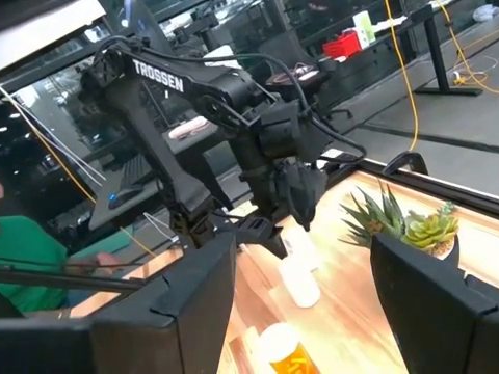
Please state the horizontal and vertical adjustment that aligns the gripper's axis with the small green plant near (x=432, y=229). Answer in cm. Move the gripper 17.3 cm right and 13.0 cm down.
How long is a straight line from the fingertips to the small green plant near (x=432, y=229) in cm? Distance from the fingertips to the small green plant near (x=432, y=229): 33.6 cm.
